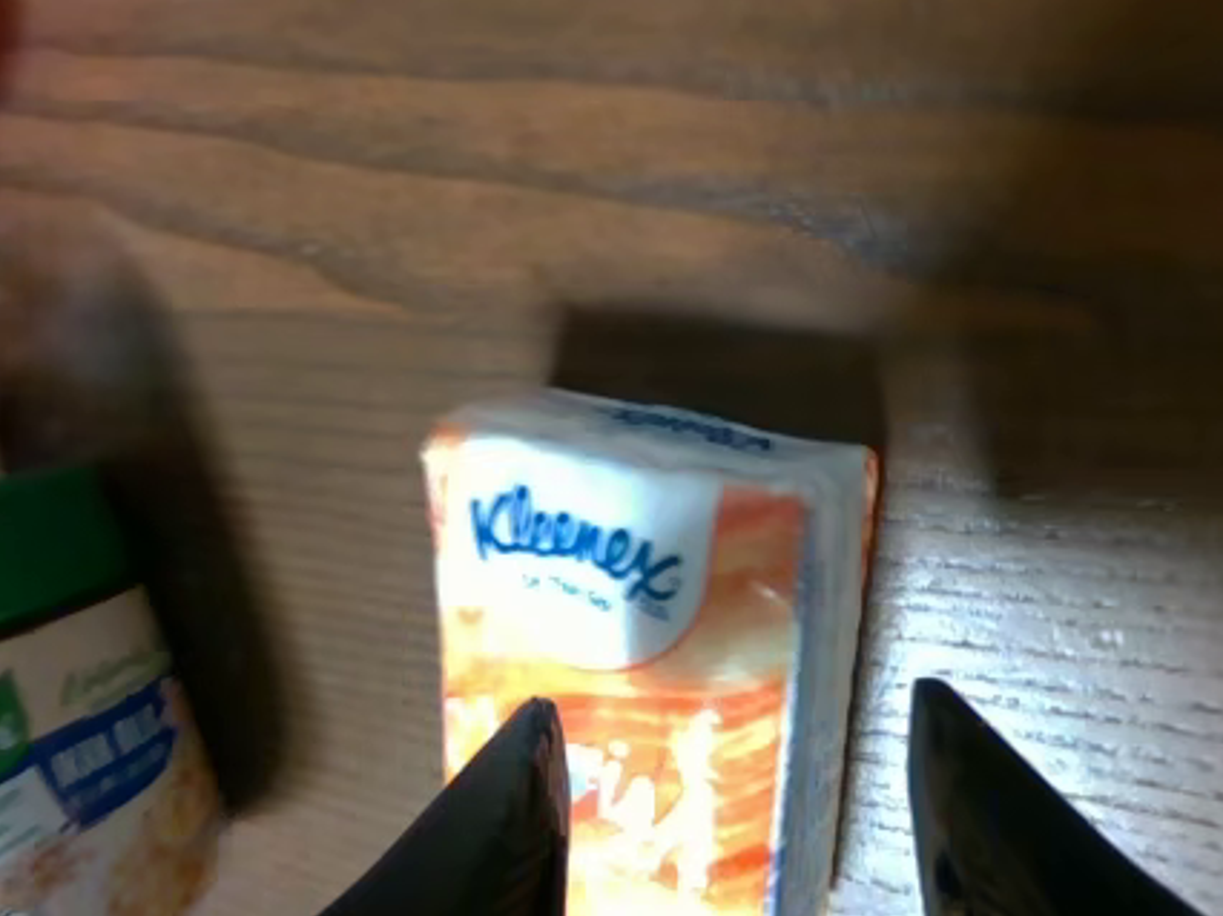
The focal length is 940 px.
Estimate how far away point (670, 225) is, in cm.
12.5
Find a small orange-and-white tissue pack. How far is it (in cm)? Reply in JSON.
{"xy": [650, 529], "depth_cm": 10.4}
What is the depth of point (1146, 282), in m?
0.10
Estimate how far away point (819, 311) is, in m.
0.12
